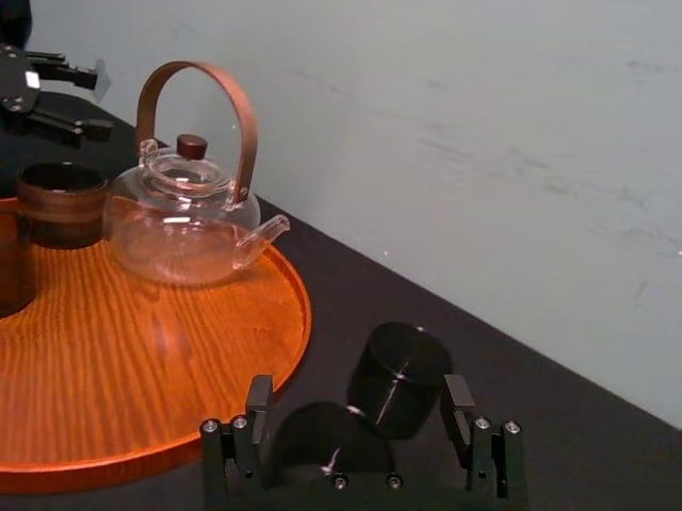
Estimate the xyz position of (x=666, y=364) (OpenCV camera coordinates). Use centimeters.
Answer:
(32.6, 10.4, 41.9)

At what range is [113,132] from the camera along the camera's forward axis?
70.1 centimetres

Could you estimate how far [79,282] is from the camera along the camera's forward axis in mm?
353

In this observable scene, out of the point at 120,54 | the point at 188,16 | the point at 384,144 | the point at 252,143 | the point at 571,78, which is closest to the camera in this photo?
the point at 252,143

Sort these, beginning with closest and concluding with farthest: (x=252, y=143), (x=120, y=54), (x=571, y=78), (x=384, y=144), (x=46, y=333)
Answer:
1. (x=46, y=333)
2. (x=252, y=143)
3. (x=571, y=78)
4. (x=384, y=144)
5. (x=120, y=54)

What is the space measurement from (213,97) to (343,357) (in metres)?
0.473

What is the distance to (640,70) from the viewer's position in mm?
363

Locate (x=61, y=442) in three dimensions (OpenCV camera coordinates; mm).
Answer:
(-160, 102, 235)

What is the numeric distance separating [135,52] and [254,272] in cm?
52.1

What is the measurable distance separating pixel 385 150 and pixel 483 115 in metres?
0.121

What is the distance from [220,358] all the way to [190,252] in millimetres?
100

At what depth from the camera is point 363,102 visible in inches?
20.02

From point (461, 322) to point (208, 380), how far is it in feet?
0.939

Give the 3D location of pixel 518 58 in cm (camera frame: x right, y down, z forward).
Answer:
(17.2, -20.0, 40.8)

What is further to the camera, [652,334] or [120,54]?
[120,54]

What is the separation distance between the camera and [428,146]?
482 millimetres

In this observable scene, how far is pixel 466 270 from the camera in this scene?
1.650 feet

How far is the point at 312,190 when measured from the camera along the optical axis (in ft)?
1.923

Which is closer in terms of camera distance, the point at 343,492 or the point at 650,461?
the point at 343,492

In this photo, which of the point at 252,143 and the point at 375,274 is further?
the point at 375,274

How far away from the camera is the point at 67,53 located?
80.8cm

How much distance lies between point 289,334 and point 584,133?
1.104 feet

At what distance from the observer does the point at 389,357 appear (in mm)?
353
